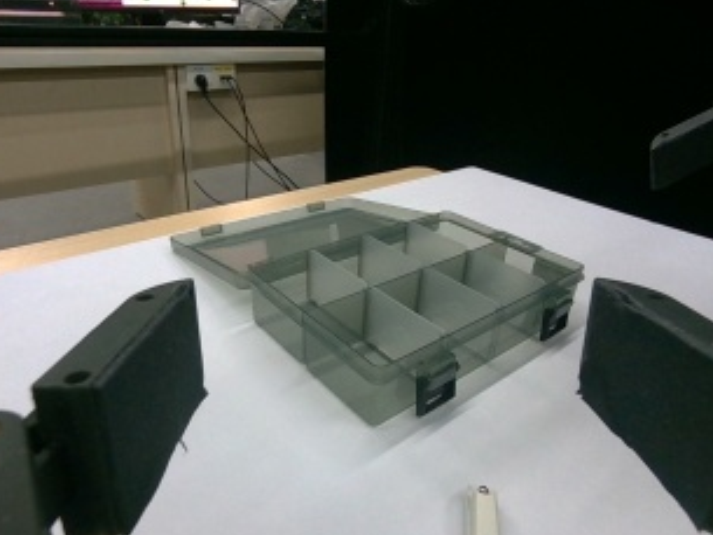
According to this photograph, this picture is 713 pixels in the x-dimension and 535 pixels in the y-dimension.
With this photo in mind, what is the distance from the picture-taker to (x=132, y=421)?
0.227 feet

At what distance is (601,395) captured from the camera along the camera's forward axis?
0.299 ft

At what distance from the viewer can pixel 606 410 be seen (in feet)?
0.29

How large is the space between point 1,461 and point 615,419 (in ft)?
0.29

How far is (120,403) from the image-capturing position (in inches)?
2.60

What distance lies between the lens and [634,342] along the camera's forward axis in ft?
0.27

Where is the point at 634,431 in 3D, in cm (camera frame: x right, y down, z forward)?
(4.6, 2.7, 8.3)

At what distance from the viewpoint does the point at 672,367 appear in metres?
0.07

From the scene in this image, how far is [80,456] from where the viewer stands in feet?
0.21

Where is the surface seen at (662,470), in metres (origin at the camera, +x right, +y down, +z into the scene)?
(0.047, 0.031, 0.077)

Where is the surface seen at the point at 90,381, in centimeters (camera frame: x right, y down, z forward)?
(-3.3, 1.4, 6.2)

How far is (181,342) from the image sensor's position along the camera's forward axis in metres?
0.09

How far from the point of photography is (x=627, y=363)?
0.08m
